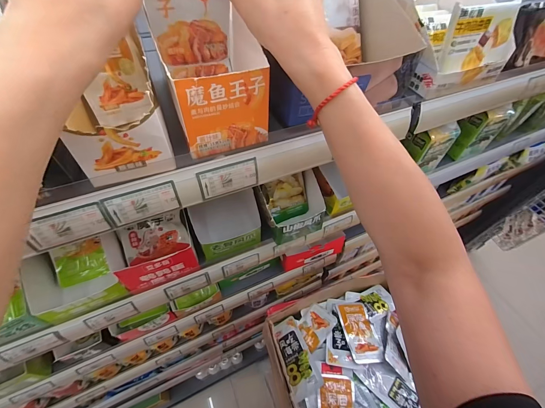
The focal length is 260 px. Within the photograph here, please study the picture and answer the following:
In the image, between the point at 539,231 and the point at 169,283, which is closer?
the point at 169,283

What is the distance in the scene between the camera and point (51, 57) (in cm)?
13.2

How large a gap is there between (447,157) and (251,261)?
491 mm

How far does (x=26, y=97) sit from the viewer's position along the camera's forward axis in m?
0.127

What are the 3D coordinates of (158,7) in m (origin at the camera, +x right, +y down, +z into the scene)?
(-0.105, -0.182, 0.242)

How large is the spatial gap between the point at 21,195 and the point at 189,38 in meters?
0.219

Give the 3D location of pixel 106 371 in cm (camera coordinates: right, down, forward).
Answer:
(-37.8, 38.2, 59.3)

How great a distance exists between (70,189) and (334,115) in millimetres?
230

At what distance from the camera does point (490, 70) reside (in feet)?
1.158

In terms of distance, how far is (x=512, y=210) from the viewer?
116.3 centimetres

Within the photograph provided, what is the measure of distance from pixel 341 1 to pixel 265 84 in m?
0.201

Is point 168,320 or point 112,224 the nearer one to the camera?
point 112,224

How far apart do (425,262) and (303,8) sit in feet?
0.727

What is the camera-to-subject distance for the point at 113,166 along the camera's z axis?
0.225 meters

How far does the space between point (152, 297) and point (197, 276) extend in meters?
0.069

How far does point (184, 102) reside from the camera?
21.4cm

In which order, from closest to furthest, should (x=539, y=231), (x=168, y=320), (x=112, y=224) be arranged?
(x=112, y=224), (x=168, y=320), (x=539, y=231)

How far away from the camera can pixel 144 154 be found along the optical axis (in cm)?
22.7

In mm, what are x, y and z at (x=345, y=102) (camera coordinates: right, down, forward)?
(55, -77, 196)

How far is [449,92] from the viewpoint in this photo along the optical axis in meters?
0.342

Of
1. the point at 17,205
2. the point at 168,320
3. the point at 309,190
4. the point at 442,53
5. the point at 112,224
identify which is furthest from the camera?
the point at 168,320

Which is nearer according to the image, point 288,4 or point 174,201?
point 288,4

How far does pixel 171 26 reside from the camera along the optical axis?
258 millimetres
